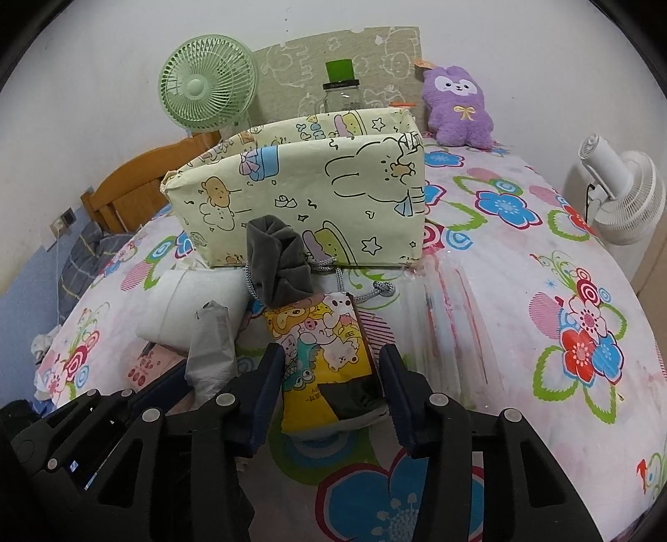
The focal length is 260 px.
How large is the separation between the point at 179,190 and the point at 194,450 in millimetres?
176

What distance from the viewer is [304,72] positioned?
18.00 inches

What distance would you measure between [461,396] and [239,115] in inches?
21.30

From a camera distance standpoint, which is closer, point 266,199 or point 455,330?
point 455,330

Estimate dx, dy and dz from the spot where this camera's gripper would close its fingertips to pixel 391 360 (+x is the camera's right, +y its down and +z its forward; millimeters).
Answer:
(23, -6, -29)

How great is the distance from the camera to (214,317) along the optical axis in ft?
0.430

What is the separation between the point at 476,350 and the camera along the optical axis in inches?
4.66

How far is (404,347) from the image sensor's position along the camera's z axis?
0.139m

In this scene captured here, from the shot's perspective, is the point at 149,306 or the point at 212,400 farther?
the point at 149,306

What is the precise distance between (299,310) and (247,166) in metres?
0.095

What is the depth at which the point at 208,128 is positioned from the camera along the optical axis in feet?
1.326

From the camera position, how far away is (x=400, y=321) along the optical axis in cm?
15.3

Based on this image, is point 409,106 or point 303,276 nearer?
point 303,276

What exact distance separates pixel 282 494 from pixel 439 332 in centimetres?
11.3

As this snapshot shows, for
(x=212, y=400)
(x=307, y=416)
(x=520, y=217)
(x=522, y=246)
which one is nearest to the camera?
(x=212, y=400)

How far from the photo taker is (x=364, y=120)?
22.9 centimetres

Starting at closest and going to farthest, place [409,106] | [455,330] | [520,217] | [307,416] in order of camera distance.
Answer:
[307,416]
[455,330]
[520,217]
[409,106]

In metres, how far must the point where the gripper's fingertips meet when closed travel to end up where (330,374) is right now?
0.022

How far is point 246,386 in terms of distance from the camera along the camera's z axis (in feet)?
0.274

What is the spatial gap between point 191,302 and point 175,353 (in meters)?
0.039

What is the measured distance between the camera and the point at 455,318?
0.410 feet

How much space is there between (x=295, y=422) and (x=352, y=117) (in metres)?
0.273

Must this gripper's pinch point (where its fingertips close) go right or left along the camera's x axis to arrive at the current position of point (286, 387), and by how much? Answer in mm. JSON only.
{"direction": "left", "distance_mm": 21}

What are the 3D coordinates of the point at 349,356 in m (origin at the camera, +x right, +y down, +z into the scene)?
(0.008, 0.032, 0.114)

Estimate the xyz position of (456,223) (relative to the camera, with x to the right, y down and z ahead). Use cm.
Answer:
(11.6, -5.8, 21.4)

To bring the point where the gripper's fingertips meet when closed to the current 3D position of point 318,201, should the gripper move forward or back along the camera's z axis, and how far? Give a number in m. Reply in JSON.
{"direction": "forward", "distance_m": 0.026}

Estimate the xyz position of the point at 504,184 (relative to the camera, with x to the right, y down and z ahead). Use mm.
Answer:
(230, -136, 266)
